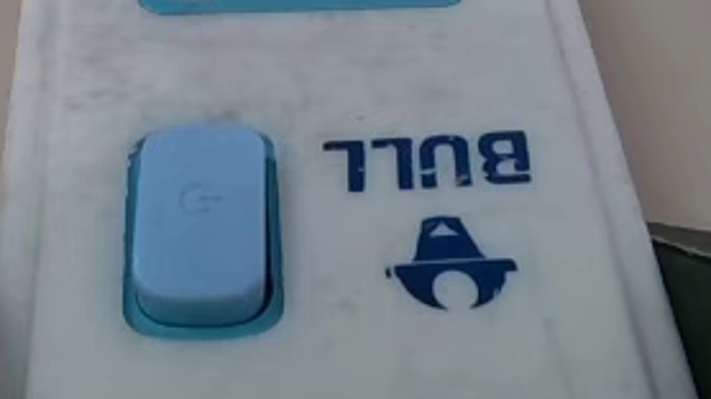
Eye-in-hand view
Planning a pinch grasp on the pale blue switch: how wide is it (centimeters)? 1.2 centimetres.
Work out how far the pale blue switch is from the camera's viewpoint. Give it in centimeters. 8.0 centimetres.
